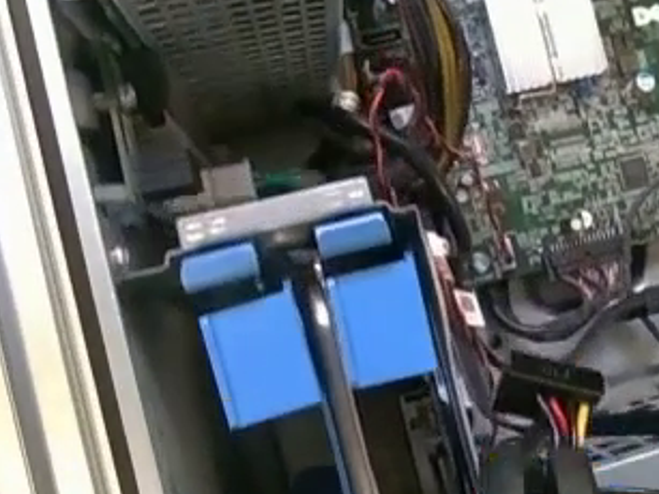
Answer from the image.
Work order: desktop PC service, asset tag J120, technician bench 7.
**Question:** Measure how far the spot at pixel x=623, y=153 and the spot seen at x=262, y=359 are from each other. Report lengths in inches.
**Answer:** The spot at pixel x=623, y=153 and the spot seen at x=262, y=359 are 8.2 in apart.

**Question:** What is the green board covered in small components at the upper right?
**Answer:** A computer circuit board (motherboard)

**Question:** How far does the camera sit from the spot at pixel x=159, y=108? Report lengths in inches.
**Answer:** Looking through the camera, the spot at pixel x=159, y=108 is about 9.1 in away.

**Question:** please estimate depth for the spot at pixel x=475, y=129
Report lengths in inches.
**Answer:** The range from the camera to the spot at pixel x=475, y=129 is 13.4 in.

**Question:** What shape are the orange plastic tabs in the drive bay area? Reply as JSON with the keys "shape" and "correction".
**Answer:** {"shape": "roughly rectangular", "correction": "the plastic tabs are blue, not orange"}

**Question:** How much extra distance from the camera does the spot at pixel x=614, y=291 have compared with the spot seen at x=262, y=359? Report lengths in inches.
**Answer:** The camera's distance to the spot at pixel x=614, y=291 is greater than its distance to the spot seen at x=262, y=359 by 5.3 in.

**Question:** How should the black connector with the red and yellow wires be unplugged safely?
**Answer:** Power off, then pull the connector body, not the wires

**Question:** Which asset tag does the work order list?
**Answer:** J120

